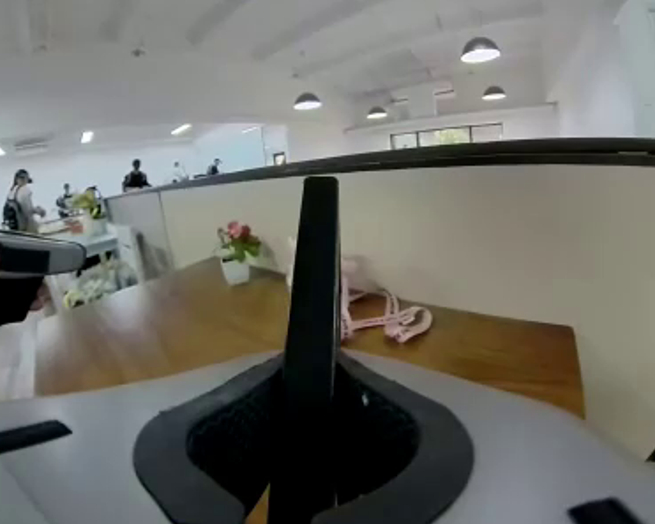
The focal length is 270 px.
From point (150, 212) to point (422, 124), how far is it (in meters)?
5.45

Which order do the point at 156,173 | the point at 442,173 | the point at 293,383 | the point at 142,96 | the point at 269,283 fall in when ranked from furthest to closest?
the point at 156,173 → the point at 142,96 → the point at 269,283 → the point at 442,173 → the point at 293,383

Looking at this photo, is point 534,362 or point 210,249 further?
point 210,249

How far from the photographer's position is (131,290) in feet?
2.19

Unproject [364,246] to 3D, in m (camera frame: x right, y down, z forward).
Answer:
(0.074, -0.031, 0.532)

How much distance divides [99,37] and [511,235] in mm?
5015

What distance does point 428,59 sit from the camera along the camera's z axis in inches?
157.40

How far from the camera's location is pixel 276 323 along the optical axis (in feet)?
1.61

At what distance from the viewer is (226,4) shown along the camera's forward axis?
2454 mm

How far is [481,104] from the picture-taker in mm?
4244

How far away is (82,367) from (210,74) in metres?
5.08

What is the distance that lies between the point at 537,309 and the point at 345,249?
1.217ft

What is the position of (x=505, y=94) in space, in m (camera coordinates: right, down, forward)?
(3.386, -2.964, 3.845)

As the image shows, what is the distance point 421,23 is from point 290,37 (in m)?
2.15

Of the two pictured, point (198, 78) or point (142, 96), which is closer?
point (142, 96)

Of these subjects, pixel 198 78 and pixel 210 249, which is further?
pixel 198 78

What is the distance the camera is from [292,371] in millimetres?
89

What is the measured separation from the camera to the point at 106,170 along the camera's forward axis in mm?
3779

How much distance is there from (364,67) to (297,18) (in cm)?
192.0

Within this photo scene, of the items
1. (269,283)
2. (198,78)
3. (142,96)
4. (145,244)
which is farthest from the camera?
(198,78)

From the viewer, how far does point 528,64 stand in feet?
10.93

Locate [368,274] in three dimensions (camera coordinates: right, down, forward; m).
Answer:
(0.084, 0.026, 0.551)

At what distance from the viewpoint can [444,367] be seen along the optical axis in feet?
1.13
